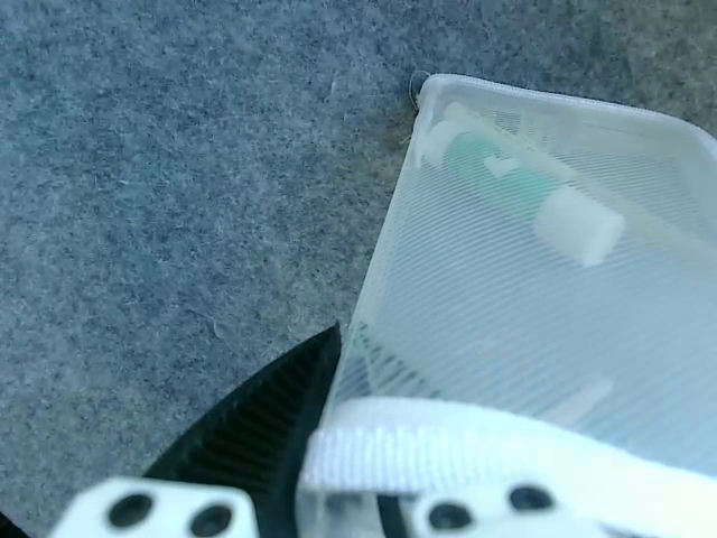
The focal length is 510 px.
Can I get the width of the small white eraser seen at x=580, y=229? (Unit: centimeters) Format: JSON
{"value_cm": 4.3}
